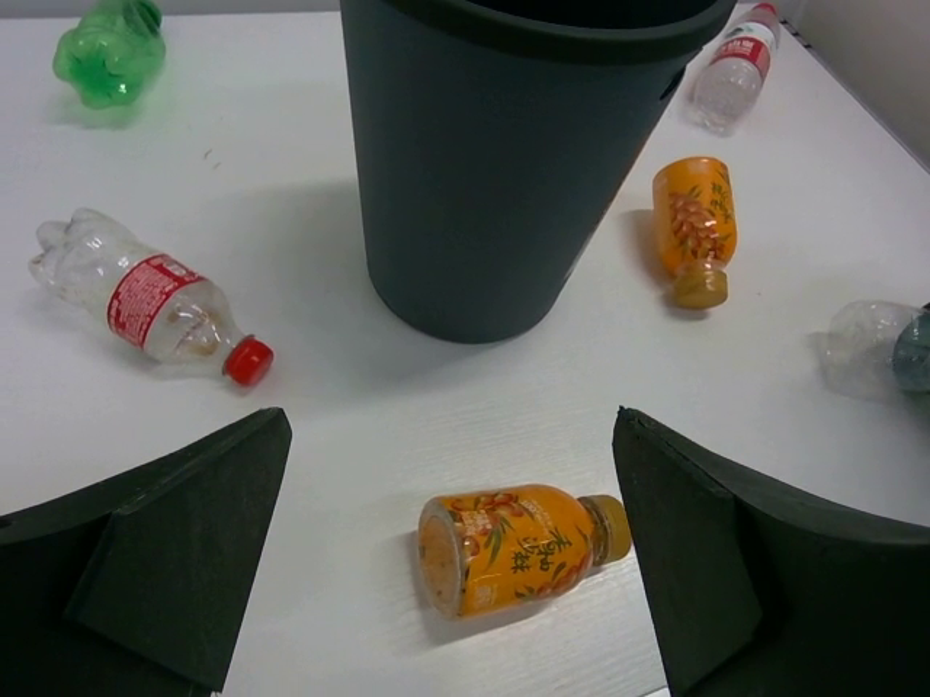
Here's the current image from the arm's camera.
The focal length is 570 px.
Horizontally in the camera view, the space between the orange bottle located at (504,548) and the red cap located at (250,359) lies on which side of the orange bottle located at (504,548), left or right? left
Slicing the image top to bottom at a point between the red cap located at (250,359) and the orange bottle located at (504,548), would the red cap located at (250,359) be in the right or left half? left
